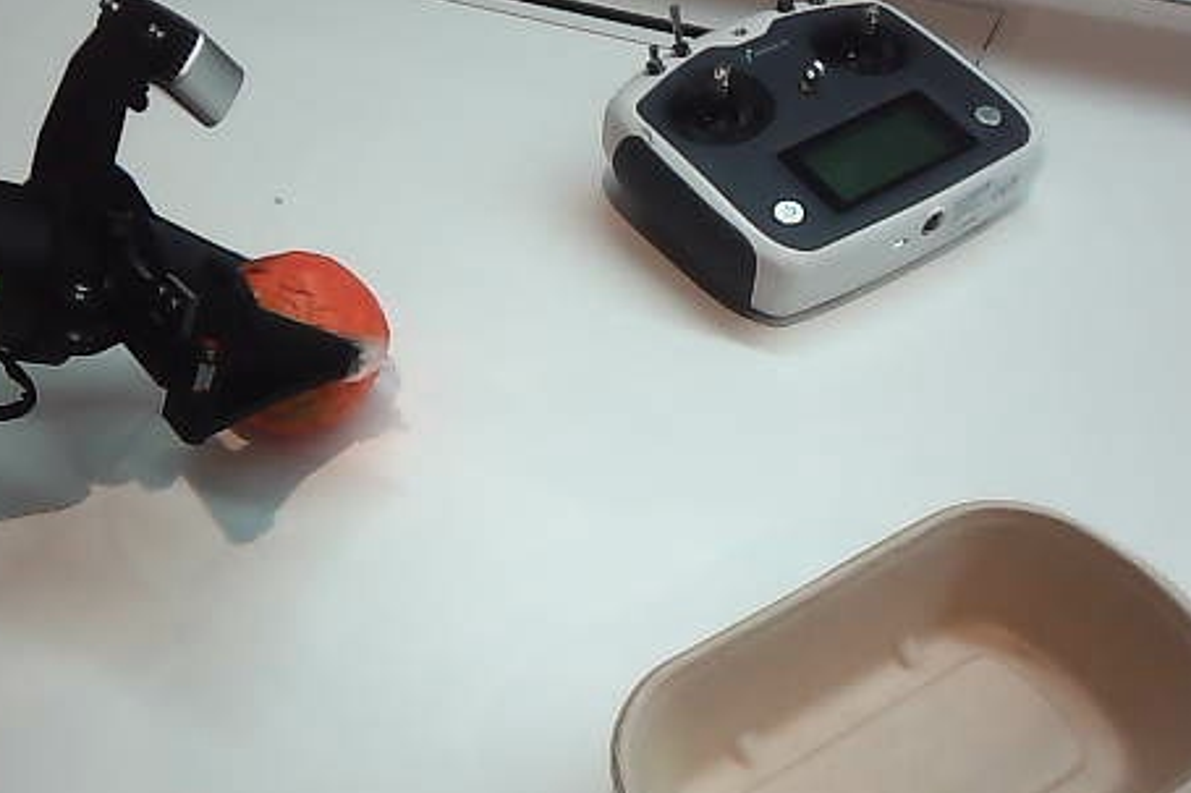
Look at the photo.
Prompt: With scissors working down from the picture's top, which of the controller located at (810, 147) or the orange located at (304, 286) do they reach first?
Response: the controller

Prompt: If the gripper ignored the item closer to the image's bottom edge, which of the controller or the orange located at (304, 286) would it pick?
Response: the controller

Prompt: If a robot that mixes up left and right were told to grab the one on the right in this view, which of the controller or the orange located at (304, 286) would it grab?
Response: the orange

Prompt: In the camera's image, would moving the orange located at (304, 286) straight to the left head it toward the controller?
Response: no

